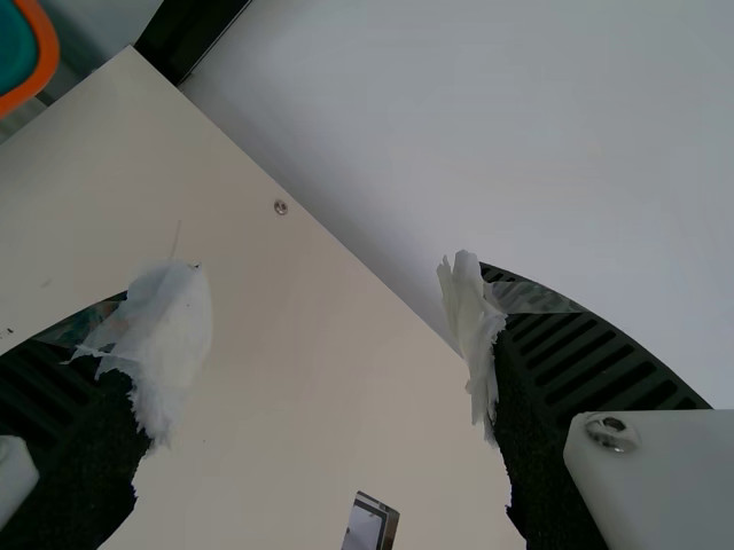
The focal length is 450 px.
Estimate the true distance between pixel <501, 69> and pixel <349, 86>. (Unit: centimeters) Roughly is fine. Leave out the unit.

12

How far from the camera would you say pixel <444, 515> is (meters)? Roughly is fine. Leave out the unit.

0.45

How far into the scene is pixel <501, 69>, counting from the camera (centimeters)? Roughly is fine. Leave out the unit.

32

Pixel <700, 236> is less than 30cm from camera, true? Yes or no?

no

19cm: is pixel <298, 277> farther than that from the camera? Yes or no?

yes

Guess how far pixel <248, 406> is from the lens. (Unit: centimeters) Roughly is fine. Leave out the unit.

33

